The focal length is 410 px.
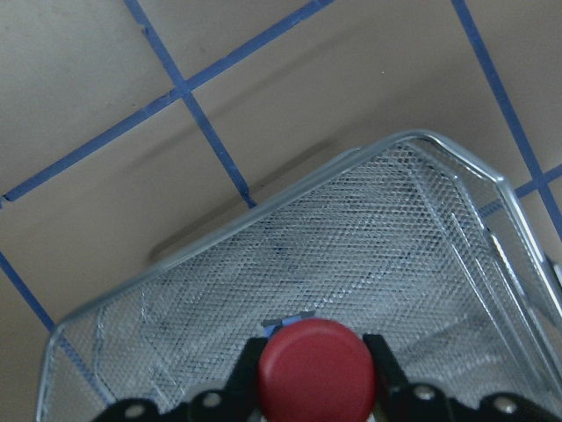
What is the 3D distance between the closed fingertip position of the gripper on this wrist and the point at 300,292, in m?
0.225

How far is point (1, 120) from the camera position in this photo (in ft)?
1.207

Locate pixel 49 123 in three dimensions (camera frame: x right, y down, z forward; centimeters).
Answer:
(-21.1, -7.9, 36.8)

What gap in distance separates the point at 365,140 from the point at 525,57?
0.154 meters

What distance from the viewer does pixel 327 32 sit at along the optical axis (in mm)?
350

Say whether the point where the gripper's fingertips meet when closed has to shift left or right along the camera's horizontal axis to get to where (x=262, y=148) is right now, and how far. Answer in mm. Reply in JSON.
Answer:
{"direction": "left", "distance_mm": 30}

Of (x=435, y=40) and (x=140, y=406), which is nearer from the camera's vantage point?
(x=140, y=406)

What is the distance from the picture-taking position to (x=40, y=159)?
0.375m

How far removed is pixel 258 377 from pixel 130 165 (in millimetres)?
293

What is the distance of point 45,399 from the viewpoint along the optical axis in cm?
21.4

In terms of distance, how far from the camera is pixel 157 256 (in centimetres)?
39.2

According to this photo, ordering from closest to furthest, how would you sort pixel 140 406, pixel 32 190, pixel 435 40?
pixel 140 406 → pixel 435 40 → pixel 32 190

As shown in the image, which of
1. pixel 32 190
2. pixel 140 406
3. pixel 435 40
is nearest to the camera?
pixel 140 406

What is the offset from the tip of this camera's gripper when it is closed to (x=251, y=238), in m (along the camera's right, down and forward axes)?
(-0.040, -0.032, 0.215)

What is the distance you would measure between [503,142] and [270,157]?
0.691 ft

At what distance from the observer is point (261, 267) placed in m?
0.381

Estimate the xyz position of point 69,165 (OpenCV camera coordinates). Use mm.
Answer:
(-196, -42, 376)

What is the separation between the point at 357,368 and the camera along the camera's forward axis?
5.19 inches

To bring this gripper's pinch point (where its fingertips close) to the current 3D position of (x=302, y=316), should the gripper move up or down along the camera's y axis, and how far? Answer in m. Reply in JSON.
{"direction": "down", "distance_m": 0.040}

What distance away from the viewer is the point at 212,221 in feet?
1.263

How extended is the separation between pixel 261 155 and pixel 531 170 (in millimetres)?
248

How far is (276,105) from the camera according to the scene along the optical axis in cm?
36.3

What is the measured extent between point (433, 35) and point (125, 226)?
1.069 ft

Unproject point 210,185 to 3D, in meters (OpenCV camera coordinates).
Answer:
(-0.067, -0.023, 0.378)

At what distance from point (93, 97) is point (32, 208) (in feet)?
0.399

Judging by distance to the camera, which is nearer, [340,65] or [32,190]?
[340,65]

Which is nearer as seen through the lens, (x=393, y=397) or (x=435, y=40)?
(x=393, y=397)
